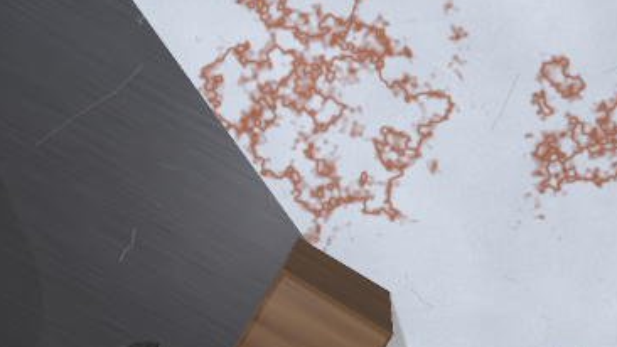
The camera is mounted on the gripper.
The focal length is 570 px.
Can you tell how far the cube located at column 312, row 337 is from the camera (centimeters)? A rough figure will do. Estimated at 14 cm.
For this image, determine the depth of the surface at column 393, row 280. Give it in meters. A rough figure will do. The depth is 0.17 m.
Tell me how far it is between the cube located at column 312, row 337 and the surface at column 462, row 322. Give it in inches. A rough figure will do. My estimate is 2 in.
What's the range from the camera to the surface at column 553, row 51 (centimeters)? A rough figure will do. Somewhere near 15 cm.
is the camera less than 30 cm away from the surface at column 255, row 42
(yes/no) yes
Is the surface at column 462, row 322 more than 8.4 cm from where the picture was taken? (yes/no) yes
